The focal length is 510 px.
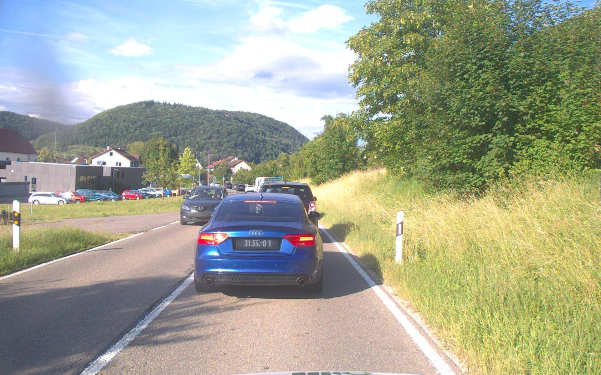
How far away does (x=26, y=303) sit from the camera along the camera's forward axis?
20.8ft

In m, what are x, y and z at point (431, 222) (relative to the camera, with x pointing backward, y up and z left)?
(-12.74, -0.93, -3.17)

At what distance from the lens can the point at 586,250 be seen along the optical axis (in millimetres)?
6528

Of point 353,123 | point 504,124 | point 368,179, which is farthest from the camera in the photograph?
point 368,179

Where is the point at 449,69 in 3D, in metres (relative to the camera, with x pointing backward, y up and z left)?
(-17.57, 3.80, -5.00)

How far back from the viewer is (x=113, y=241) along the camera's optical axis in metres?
13.6

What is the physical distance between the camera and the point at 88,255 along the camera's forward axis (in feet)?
35.2

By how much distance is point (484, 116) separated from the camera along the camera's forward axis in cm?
1744

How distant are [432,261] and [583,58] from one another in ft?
33.0

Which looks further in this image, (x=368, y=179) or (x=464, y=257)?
(x=368, y=179)

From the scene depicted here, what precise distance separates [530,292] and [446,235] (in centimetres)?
460

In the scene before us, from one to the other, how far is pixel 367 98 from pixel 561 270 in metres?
20.8

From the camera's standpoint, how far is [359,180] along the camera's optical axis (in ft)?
138

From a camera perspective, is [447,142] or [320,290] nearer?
[320,290]

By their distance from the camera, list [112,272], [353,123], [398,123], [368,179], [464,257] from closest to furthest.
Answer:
[112,272], [464,257], [398,123], [353,123], [368,179]

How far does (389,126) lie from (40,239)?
64.6 ft

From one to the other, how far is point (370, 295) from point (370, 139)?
21.3 metres

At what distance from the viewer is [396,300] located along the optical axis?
6.97 m

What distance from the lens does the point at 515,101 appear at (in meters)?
14.9

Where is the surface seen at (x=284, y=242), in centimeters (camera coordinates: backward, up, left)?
(-647, -70, 28)

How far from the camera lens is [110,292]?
706 cm

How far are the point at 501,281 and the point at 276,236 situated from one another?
119 inches
